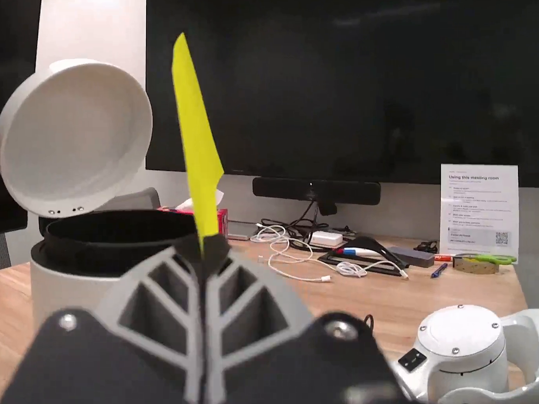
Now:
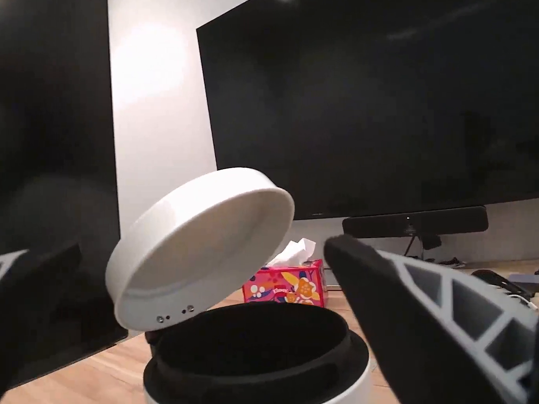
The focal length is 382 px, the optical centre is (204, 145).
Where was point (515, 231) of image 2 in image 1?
[408, 213]
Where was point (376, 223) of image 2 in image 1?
[282, 184]
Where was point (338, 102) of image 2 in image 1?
[268, 69]
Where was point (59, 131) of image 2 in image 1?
out of view
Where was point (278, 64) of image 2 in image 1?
[220, 23]
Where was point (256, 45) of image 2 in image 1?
[203, 1]
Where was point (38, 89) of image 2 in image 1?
out of view
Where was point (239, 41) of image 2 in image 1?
out of view
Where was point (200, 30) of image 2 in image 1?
out of view
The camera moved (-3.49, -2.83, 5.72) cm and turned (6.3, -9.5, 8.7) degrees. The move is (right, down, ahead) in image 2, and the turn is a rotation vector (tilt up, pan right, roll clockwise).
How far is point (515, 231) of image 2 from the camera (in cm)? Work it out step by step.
In image 1: (408, 213)
Lens distortion: too large to triangulate
Depth ~ 106.7 cm
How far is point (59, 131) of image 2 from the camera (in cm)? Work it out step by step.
In image 1: out of view, so can't triangulate
Depth ~ 32.2 cm
